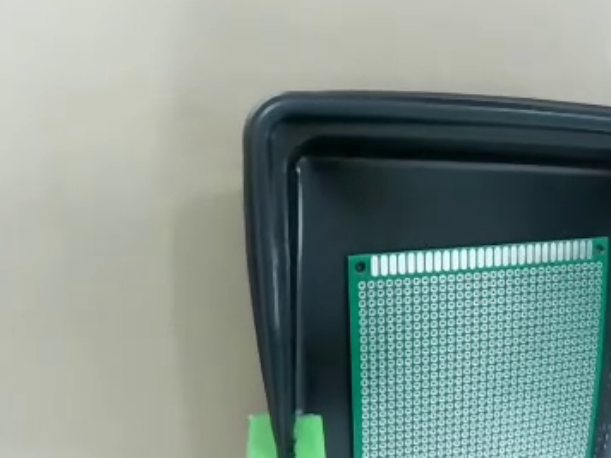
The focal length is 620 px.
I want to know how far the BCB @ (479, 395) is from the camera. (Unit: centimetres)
~16.4 centimetres
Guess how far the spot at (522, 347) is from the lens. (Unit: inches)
~6.4 inches
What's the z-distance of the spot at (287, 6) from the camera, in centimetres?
~15.6 centimetres
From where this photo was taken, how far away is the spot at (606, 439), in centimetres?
~17.1 centimetres
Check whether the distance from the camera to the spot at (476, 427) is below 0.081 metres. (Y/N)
N
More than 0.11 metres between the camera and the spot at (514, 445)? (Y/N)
Y
